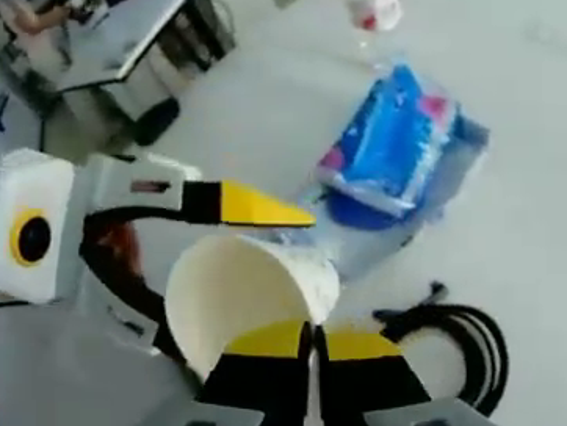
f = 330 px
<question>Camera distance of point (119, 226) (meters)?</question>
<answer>around 0.198 m</answer>
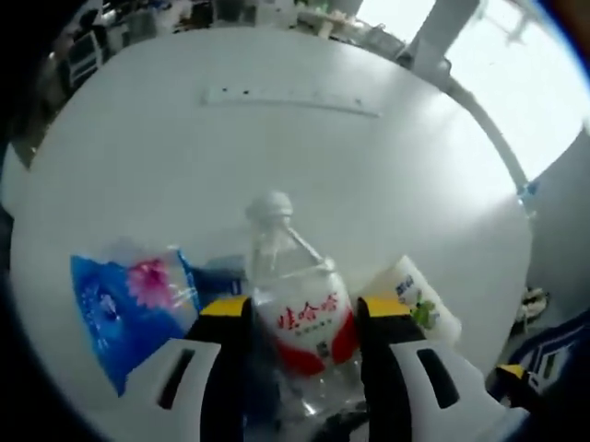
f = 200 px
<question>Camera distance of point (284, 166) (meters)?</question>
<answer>around 0.192 m</answer>
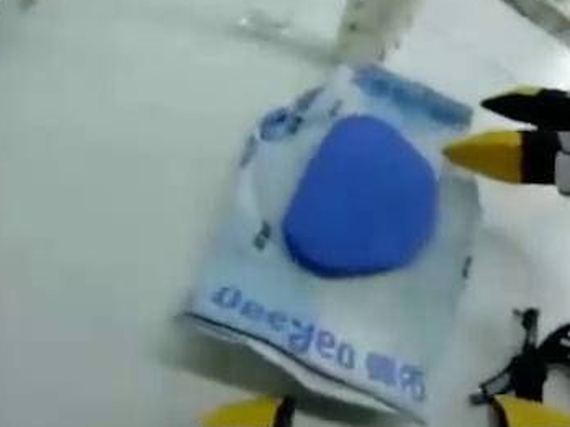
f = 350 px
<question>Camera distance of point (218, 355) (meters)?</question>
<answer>around 0.126 m</answer>
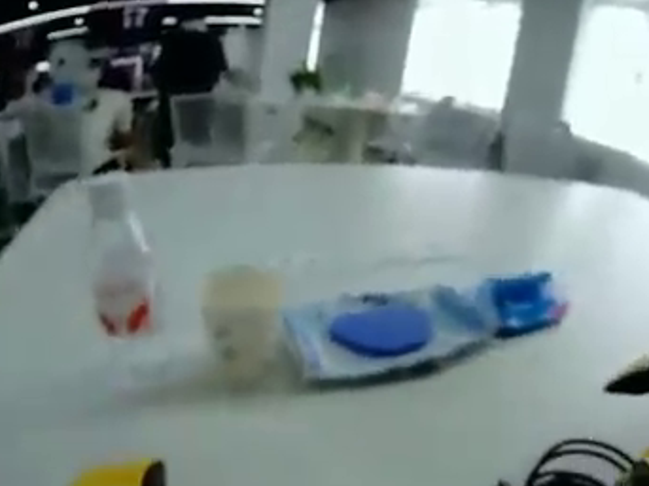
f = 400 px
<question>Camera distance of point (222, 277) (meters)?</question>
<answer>around 0.334 m</answer>
